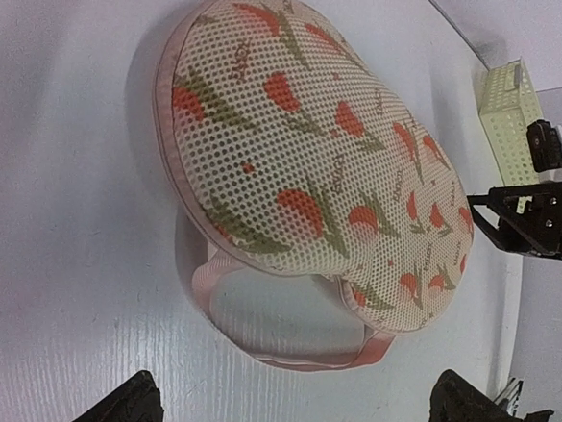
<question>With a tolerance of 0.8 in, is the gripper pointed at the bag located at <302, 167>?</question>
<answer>no</answer>
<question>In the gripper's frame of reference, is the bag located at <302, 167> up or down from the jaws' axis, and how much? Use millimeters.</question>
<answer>Go 46 mm up.</answer>
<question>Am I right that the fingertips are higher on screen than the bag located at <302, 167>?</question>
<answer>No.</answer>
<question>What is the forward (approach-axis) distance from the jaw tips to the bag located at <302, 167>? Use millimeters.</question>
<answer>Around 90 mm to go.</answer>
